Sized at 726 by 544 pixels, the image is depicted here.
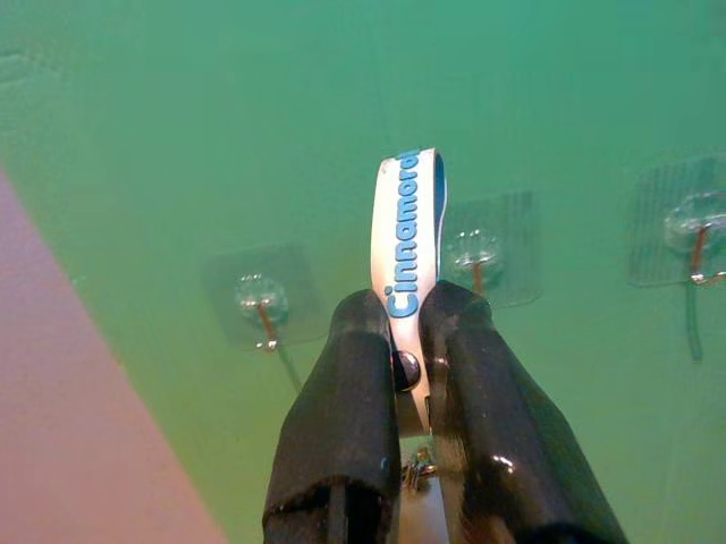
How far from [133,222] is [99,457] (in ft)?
0.582

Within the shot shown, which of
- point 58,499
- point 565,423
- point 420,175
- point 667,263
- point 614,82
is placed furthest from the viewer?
point 58,499

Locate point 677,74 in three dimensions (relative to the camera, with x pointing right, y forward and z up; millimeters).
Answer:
(99, 146, 63)

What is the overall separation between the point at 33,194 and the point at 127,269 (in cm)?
4.6

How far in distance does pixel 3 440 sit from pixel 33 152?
0.666ft

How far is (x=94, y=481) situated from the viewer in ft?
0.971

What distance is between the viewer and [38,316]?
0.223 meters

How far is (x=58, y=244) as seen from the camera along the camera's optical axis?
0.198 m

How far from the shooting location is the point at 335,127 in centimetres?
16.5

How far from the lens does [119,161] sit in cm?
17.6

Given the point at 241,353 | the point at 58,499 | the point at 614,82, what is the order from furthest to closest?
the point at 58,499, the point at 241,353, the point at 614,82

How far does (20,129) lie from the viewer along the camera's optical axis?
17.2cm

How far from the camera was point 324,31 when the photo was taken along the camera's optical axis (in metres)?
0.149

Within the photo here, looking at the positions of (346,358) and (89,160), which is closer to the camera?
(346,358)

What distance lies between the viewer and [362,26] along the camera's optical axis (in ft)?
0.484

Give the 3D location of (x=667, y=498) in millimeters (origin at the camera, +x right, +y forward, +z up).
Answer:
(161, 246, -123)

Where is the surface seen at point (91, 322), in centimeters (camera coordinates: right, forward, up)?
(-13.3, 22.1, -2.5)

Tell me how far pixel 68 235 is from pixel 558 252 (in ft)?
0.669

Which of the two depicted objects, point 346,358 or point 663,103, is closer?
point 346,358

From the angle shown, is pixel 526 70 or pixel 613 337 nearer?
pixel 526 70

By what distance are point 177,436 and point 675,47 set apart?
286 mm

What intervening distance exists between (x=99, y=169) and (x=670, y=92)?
206mm

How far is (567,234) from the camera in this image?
0.583ft
